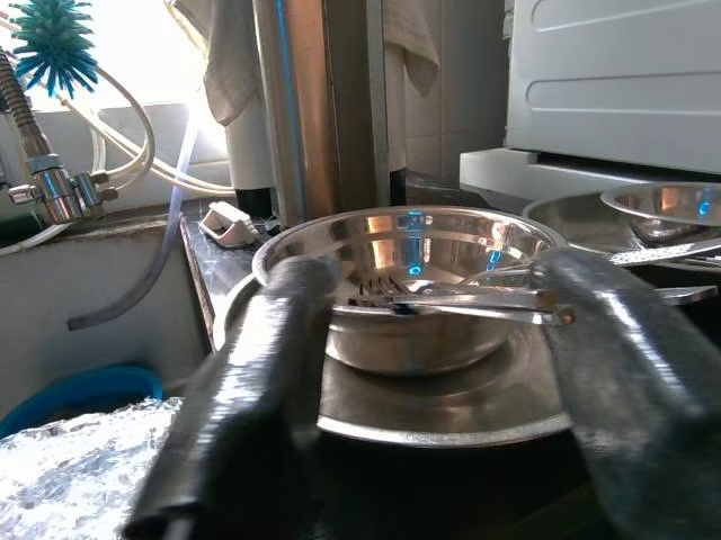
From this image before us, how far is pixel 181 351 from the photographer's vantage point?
56.5 centimetres

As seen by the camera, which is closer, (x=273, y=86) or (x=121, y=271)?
(x=273, y=86)

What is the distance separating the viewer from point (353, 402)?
0.602ft

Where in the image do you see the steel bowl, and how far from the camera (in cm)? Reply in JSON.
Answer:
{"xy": [411, 282], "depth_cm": 24.0}

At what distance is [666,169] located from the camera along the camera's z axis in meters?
0.41

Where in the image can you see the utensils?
[474, 298]

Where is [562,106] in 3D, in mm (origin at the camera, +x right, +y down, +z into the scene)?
(217, -168, 483)

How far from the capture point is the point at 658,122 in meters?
0.40

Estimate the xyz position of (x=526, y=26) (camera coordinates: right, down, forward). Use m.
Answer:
(0.185, -0.263, 0.500)

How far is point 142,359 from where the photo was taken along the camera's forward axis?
551mm

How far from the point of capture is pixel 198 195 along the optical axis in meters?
0.52

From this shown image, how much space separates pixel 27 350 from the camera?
0.50 meters

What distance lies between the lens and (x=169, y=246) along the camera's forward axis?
513 millimetres

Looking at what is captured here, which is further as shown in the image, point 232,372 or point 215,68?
point 215,68

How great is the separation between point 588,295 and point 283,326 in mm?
51

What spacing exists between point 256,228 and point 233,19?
0.628ft

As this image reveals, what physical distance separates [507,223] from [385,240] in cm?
6.6

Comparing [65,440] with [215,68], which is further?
[215,68]

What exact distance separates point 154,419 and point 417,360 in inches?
3.95
